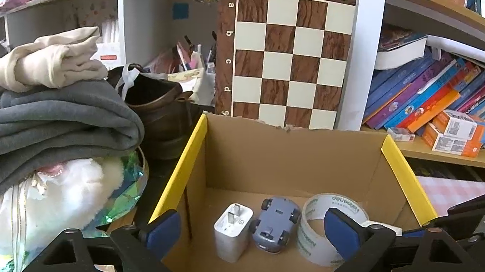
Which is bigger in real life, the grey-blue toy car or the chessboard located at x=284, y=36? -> chessboard
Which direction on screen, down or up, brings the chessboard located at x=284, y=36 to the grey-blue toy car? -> down
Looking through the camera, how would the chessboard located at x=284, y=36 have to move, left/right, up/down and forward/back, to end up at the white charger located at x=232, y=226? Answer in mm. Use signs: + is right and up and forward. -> -53, -197, -5
